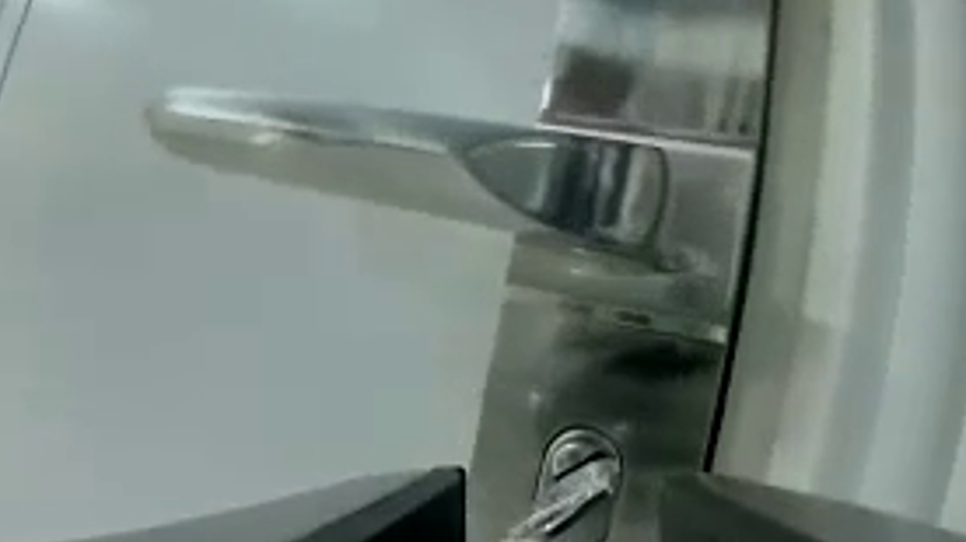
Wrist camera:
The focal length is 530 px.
How wide is the silver lever handle at pixel (593, 194) where the fingers would close on it? Answer in centimeters.
2.0
In this picture, how far from the camera is the silver lever handle at pixel (593, 194)? Answer in centimeters.
9.4
